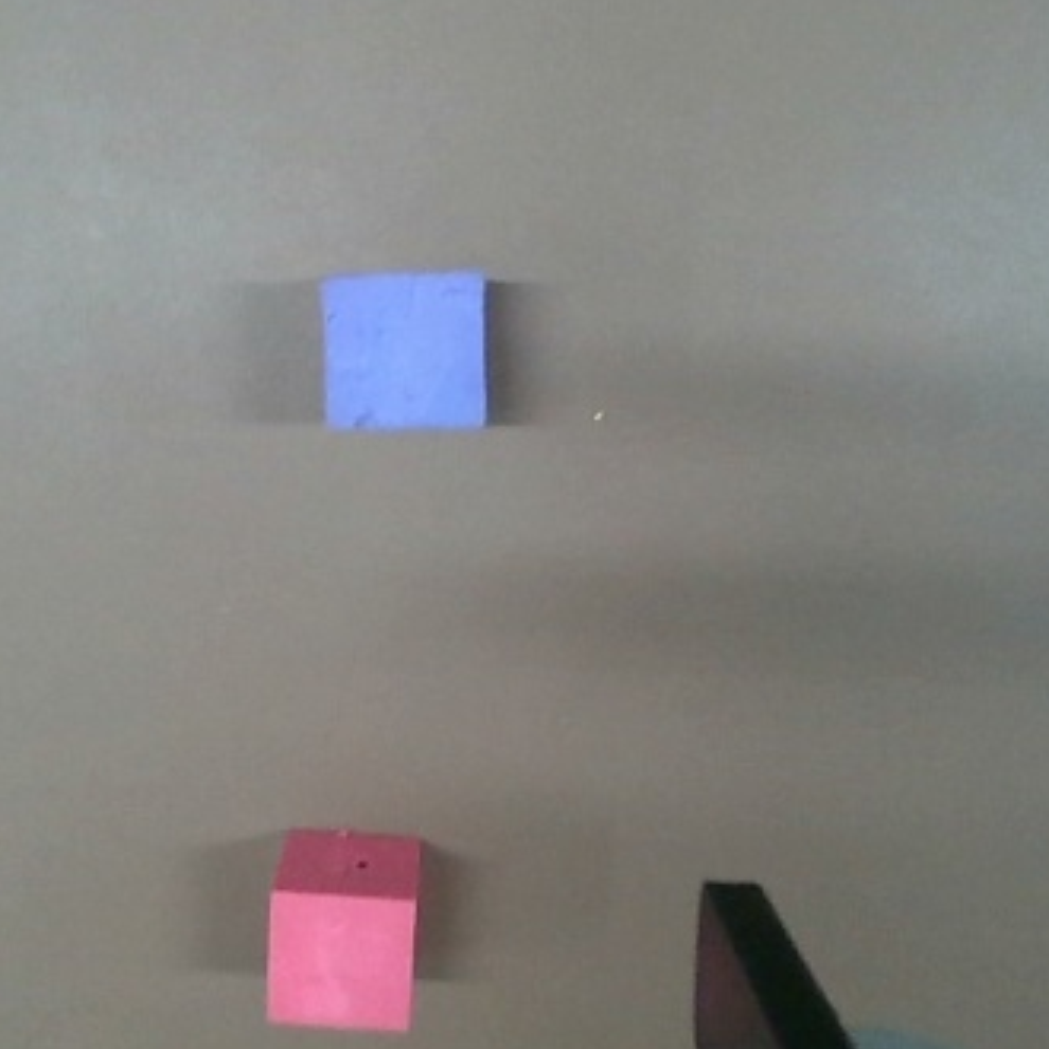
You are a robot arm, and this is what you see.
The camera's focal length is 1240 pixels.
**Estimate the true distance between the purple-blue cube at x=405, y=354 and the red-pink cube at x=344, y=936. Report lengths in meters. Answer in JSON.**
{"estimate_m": 0.239}

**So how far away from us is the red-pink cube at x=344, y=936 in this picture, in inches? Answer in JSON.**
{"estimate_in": 19.9}

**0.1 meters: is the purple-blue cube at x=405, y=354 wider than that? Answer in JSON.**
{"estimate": false}

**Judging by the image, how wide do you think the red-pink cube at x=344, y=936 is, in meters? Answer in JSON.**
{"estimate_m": 0.063}

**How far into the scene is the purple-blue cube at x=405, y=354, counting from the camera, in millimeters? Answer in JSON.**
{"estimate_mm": 472}

